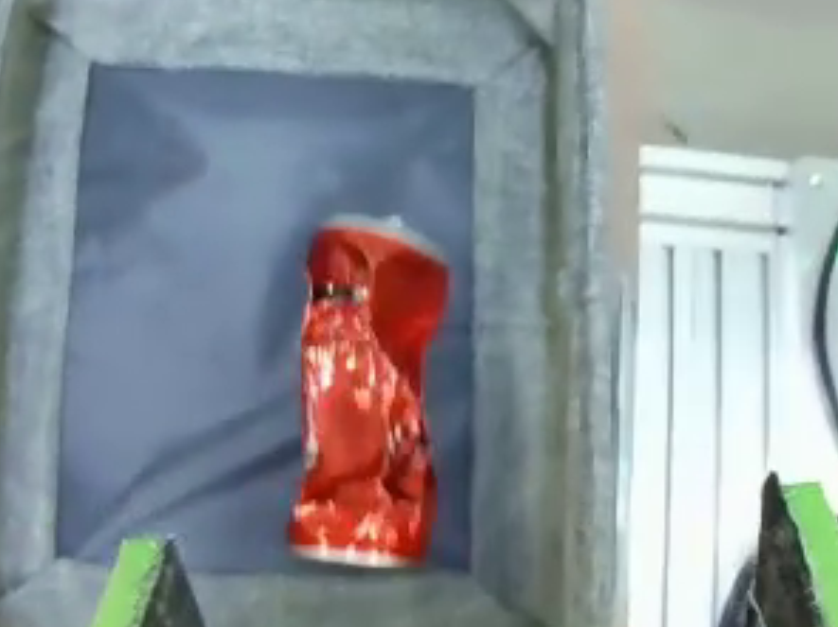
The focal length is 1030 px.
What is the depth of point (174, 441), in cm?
38.3
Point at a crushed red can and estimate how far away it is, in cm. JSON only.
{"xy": [376, 276], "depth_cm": 36.3}
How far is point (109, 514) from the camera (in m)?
0.372
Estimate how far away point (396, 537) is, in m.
0.342
